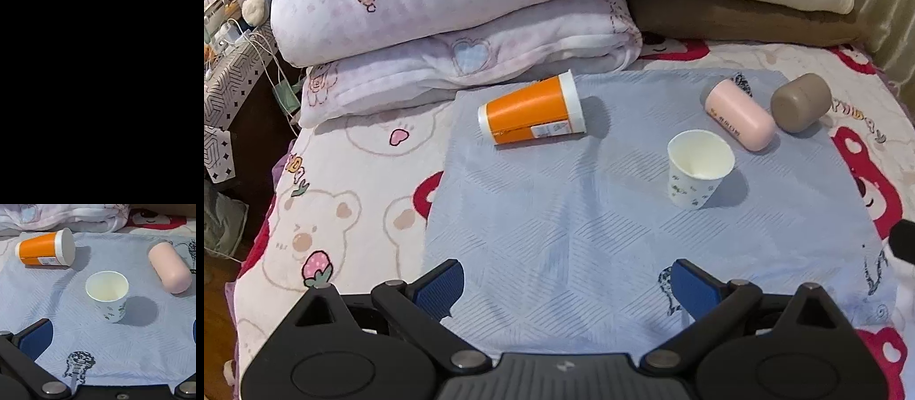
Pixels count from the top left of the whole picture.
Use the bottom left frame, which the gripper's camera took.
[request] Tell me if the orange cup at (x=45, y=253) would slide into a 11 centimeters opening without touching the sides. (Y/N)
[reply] Y.
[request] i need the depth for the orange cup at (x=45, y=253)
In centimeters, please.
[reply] 49.3 centimeters.
